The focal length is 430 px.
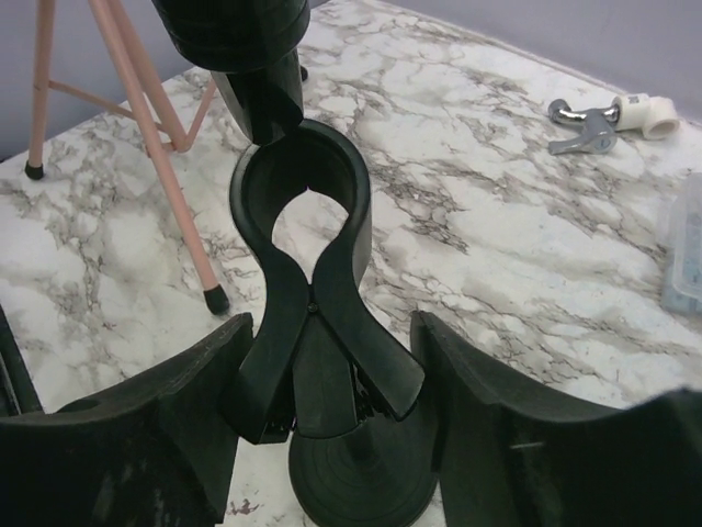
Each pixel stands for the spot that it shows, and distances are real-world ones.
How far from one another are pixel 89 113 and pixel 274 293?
2.303 ft

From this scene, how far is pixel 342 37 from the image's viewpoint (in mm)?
691

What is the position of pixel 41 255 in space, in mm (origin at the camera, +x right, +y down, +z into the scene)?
(-350, -13, 474)

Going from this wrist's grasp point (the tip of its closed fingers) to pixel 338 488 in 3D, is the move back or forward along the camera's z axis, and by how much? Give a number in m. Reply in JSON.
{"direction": "forward", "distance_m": 0.150}

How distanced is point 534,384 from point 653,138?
1.729 ft

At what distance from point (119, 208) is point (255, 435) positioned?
1.575ft

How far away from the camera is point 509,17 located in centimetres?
61.5

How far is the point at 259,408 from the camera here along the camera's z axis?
116mm

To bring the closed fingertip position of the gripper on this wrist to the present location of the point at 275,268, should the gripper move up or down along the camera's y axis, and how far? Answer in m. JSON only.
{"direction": "up", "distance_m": 0.019}

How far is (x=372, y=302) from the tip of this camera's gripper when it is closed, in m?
0.247

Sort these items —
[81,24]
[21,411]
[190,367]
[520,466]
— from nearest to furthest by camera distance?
[520,466]
[190,367]
[21,411]
[81,24]

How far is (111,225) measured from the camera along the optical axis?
49.0 cm

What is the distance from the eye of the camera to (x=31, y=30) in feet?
1.865

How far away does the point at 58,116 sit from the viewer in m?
0.643

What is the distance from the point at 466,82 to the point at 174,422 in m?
0.603

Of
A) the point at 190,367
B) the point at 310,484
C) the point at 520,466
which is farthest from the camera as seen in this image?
the point at 310,484

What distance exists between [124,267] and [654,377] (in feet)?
1.631

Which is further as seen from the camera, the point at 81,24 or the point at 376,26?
the point at 376,26

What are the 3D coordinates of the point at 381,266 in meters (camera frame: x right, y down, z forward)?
(0.026, 0.000, 0.417)

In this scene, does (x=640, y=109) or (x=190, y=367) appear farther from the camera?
(x=640, y=109)

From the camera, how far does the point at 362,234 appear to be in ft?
0.448

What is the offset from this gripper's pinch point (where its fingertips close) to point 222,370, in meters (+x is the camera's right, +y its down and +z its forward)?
(-0.029, 0.008, -0.035)

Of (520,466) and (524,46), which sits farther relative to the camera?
(524,46)

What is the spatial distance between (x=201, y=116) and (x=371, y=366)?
46.1 centimetres

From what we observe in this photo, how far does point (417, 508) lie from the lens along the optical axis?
288 millimetres

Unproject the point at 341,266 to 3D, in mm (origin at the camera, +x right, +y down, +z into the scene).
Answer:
(-4, 0, 129)

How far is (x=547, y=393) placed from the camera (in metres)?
0.078
